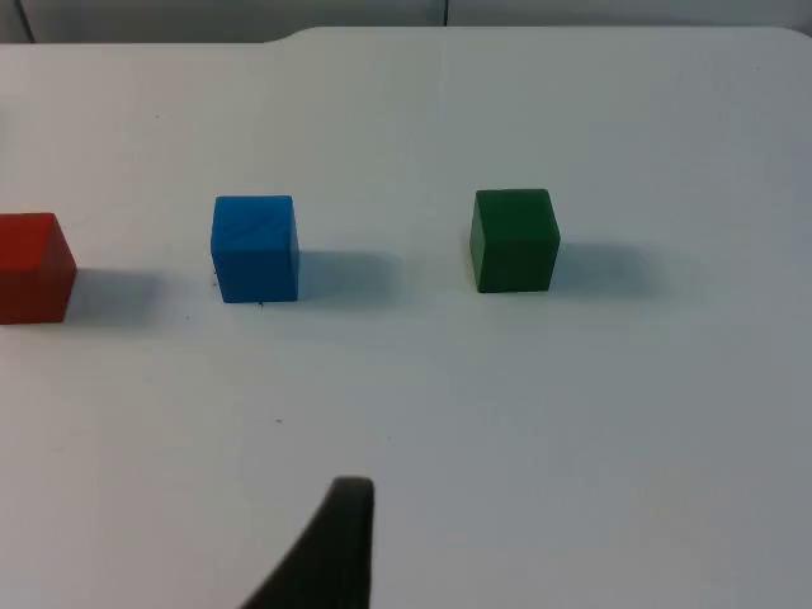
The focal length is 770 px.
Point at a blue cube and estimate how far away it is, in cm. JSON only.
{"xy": [255, 244], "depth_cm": 47.5}
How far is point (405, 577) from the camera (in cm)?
39.2
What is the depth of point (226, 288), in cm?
49.7
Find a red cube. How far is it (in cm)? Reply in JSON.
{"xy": [38, 267], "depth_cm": 45.9}
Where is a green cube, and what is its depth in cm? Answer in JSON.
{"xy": [514, 229], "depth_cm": 48.9}
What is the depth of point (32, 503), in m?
0.414
